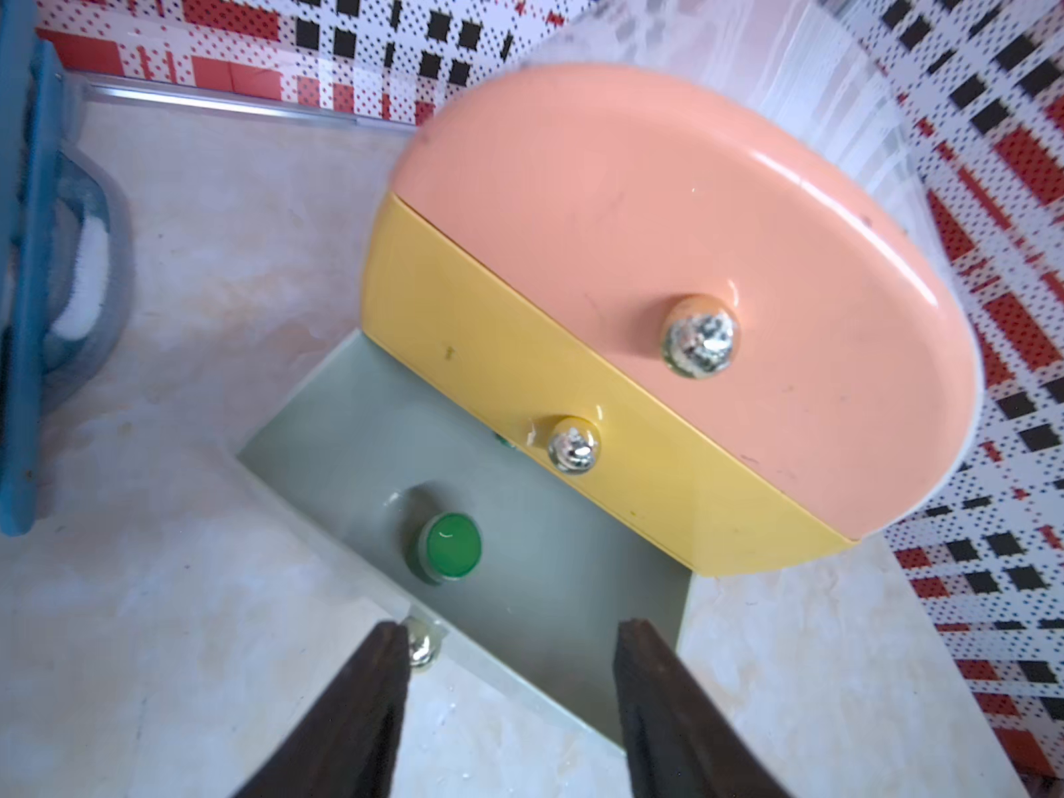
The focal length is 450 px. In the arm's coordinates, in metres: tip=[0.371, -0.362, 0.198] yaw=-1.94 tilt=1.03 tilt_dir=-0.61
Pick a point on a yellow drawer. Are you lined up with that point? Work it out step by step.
Yellow drawer: at (484, 331)
Where the gripper would land if lowered vertically: (377, 659)
Gap right in the image ≈ 0.003 m
Gap up in the image ≈ 0.101 m
Image right, in the arm's axes = (cos(yaw), sin(yaw)) = (cos(-1.94), sin(-1.94)) = (-0.361, -0.933)
Image up, in the arm's axes = (-sin(yaw), cos(yaw)) = (0.933, -0.361)
Move = gap right × image right + gap up × image up = 0.003 × (-0.361, -0.933) + 0.101 × (0.933, -0.361) = (0.093, -0.039) m
Goal = tip + move = (0.371, -0.362) + (0.093, -0.039) = (0.464, -0.401) m
Distance to move = √(0.093² + (-0.039)²) = 0.101 m
Lined up (within 0.02 m)? 0.101 ≥ 0.02, so no
